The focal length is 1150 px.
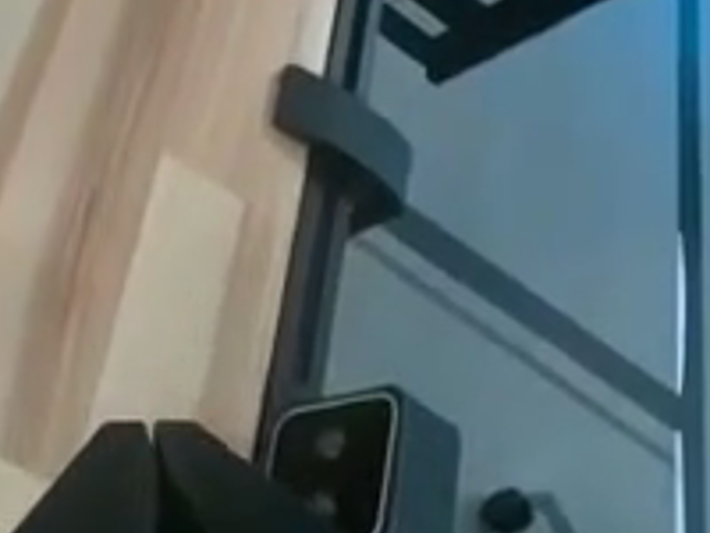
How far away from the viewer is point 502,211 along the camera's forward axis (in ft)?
6.605

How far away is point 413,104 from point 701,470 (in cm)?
81.0

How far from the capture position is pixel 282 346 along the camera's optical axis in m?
0.356

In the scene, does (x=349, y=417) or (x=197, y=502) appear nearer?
(x=197, y=502)

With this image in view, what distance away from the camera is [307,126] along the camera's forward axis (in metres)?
0.387

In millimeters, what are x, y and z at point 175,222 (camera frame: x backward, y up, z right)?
(-341, 13, -54)

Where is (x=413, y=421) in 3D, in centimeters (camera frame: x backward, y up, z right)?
(-30.5, -3.9, 1.3)

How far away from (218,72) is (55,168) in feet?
0.263

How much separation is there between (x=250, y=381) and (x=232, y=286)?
29 mm

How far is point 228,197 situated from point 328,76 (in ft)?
0.255

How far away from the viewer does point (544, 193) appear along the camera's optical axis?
6.960ft

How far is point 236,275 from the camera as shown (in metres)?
0.352

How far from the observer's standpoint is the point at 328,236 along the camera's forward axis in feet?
1.270

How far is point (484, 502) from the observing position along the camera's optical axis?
68.46 inches

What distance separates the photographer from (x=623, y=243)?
224.3 cm

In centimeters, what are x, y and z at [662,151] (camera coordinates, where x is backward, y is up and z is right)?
(-246.6, 22.7, 57.6)

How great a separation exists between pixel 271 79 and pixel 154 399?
0.129 m

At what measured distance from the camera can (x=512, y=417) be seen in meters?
1.851

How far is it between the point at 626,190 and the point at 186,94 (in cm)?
203.1
